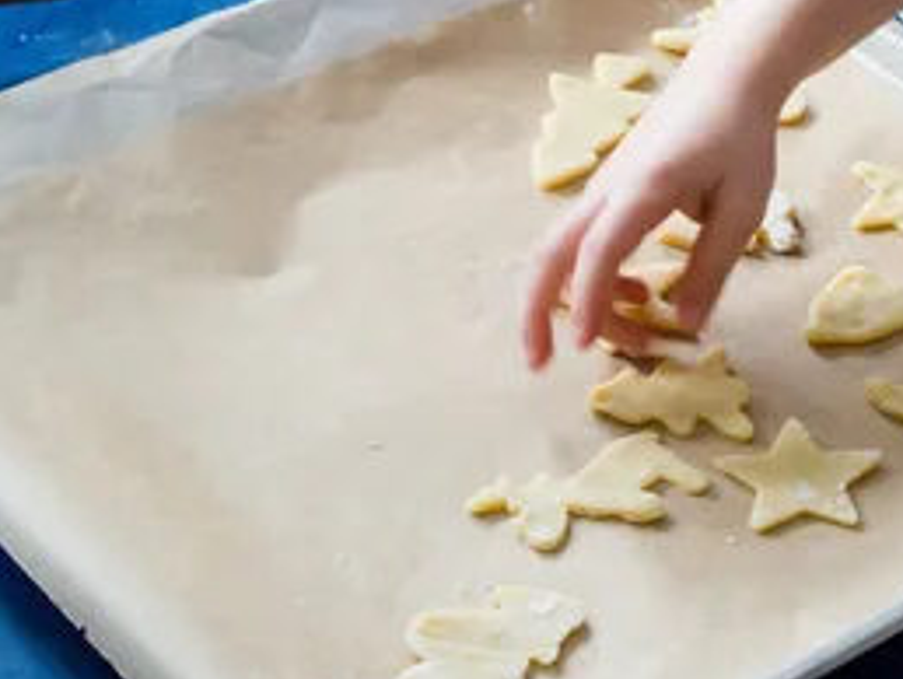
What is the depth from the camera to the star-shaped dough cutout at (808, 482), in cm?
84.2
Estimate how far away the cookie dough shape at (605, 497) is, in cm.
82.5
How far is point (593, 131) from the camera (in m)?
1.009
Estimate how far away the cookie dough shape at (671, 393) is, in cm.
87.2
